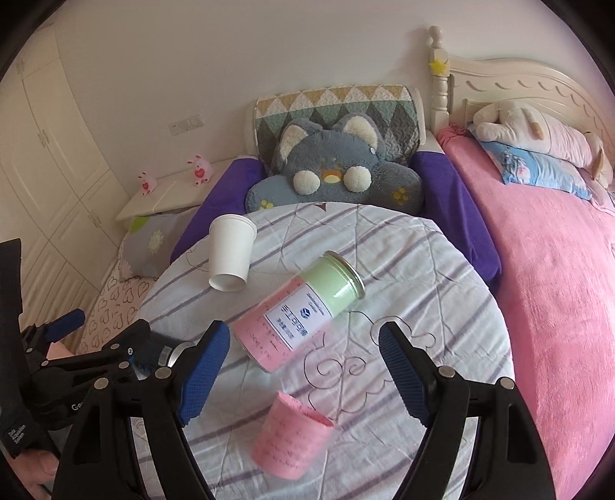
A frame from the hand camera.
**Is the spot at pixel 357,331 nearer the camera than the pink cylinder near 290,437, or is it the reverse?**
The pink cylinder near 290,437

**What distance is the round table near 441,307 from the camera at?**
23.9 cm

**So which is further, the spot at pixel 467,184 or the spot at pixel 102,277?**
The spot at pixel 102,277

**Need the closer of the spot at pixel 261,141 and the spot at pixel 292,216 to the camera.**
The spot at pixel 292,216

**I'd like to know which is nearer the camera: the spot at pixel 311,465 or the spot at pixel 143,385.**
The spot at pixel 143,385

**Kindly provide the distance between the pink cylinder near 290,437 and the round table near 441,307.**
21.1 cm

